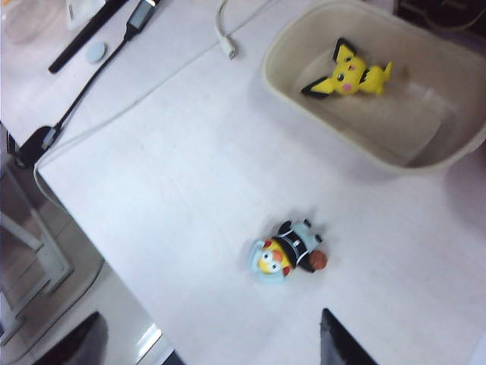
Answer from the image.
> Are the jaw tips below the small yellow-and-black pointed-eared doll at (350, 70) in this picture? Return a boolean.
true
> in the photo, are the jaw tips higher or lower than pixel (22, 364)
higher
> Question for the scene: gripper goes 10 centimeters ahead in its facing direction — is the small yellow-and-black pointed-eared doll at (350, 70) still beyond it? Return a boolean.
true
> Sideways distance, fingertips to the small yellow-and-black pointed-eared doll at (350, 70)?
right 9.6 centimeters
